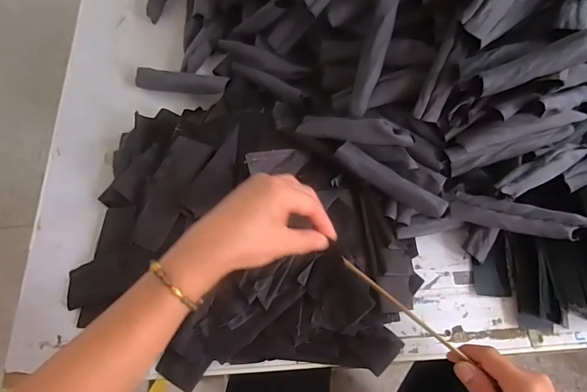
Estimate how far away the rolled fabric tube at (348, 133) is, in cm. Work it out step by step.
Opposite edges: (296, 128), (410, 134)
Actual size ≈ 14.3 cm
Size in pixels = √((410 − 296)² + (134 − 128)²) = 114 px
Focal length ≈ 390 px
Depth = focal length × actual size / size in pixels = 390 × 14.3 / 114 = 48.9 cm
